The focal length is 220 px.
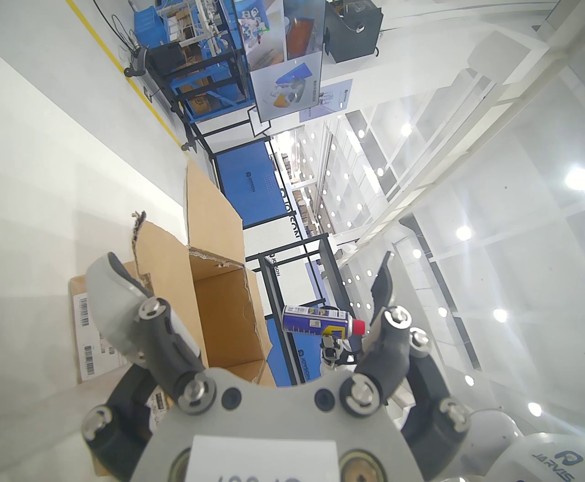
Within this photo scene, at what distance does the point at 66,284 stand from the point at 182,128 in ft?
10.284

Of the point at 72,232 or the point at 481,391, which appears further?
the point at 481,391

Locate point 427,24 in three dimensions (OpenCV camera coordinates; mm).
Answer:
(2146, -3193, 2851)

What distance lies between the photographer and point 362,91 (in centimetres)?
331.0

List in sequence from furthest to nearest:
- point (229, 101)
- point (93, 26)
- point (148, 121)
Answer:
point (229, 101), point (148, 121), point (93, 26)

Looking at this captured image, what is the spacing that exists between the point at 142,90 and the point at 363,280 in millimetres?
5608

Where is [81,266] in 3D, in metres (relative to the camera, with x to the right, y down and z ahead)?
(-0.261, 0.028, 0.275)

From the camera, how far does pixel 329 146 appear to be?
16.400ft

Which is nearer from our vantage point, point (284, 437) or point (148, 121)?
point (284, 437)

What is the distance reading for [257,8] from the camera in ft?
5.250

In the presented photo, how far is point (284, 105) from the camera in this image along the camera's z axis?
2.598 m

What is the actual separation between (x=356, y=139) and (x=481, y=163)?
2.443 m

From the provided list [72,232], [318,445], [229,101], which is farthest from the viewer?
[229,101]

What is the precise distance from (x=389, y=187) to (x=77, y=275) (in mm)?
5532

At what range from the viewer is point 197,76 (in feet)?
7.723

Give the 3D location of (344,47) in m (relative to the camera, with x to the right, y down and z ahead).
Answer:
(0.865, -2.639, 2.776)

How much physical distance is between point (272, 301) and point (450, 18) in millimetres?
4755

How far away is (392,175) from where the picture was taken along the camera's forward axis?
478.9 centimetres

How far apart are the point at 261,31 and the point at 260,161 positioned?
189.6 centimetres

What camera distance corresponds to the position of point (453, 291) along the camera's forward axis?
435.6 centimetres

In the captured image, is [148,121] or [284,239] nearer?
[148,121]

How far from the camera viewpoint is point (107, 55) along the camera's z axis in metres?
1.491

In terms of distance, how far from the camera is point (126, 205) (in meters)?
0.405
